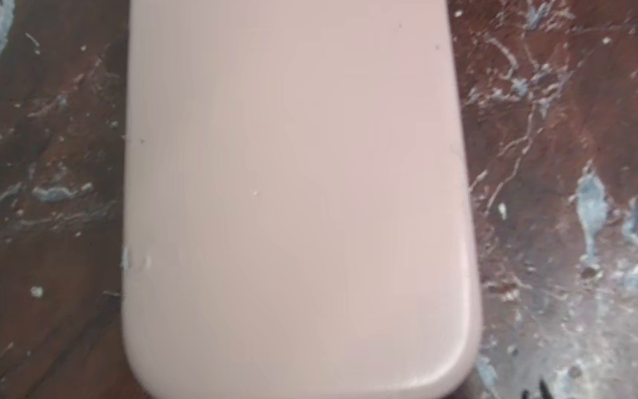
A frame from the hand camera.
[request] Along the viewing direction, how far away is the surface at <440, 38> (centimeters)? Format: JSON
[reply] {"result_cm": 10.3}
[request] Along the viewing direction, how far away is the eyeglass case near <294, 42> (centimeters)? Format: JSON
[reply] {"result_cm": 10.2}
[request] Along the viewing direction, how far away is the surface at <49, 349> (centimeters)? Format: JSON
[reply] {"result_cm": 12.2}
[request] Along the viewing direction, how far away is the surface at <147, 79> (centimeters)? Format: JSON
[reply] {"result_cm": 10.0}
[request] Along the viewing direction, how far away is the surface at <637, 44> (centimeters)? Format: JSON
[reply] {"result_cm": 13.7}
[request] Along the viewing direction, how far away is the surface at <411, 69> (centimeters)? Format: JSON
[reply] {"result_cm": 10.2}
